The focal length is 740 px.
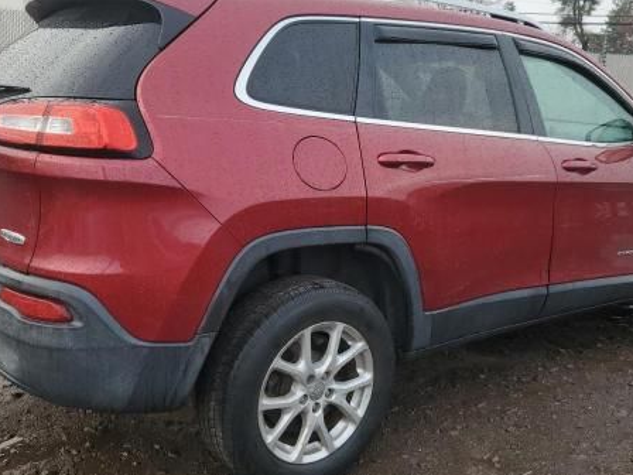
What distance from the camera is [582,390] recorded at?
3766mm

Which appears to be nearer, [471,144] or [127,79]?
[127,79]

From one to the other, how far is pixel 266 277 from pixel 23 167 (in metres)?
0.92

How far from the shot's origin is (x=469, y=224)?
10.2 feet

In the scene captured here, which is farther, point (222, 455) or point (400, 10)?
point (400, 10)

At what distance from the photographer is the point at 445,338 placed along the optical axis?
10.5ft

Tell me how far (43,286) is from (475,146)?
1.82 m

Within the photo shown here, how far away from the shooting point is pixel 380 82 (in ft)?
9.60

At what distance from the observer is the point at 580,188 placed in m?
3.55

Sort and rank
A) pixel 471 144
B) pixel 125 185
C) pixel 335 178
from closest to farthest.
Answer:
pixel 125 185 → pixel 335 178 → pixel 471 144

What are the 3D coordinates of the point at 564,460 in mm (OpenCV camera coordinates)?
(1039, 932, 3067)

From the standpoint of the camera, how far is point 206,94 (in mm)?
2446

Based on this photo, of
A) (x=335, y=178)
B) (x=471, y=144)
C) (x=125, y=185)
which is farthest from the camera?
(x=471, y=144)

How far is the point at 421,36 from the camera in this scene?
3.12 metres

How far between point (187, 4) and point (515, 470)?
219 centimetres

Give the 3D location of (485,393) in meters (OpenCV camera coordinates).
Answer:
(0.85, 0.78, 3.67)

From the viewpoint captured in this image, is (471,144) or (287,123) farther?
(471,144)

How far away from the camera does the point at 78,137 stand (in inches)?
88.8

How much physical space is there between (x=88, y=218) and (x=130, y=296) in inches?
10.6

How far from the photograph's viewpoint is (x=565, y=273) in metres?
3.64

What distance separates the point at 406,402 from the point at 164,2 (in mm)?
2120

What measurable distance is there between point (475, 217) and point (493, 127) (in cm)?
45

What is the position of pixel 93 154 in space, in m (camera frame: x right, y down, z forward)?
(-0.67, -0.25, 2.25)
